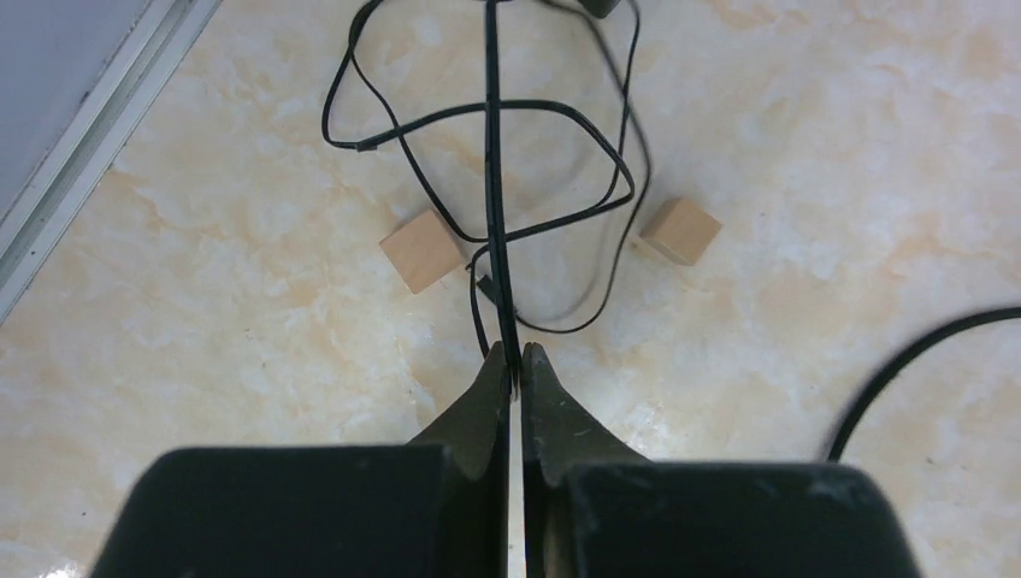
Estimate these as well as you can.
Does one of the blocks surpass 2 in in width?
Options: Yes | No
No
